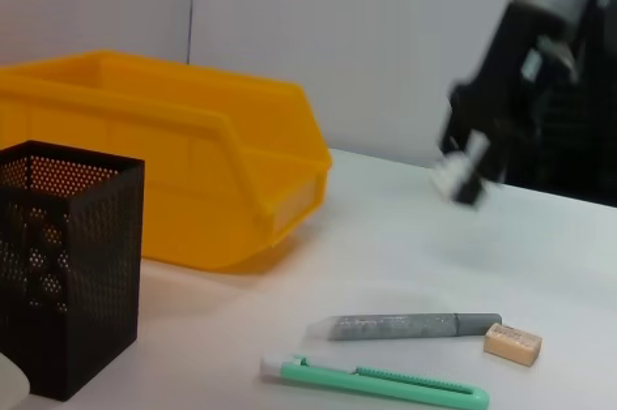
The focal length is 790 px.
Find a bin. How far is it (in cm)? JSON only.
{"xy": [230, 145], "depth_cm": 52.0}
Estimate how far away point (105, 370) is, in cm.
43.3
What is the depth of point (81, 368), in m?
0.409
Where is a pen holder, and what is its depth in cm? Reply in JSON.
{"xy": [71, 203], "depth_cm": 37.4}
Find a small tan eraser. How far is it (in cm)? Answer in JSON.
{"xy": [510, 344], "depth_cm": 49.4}
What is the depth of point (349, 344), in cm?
49.1
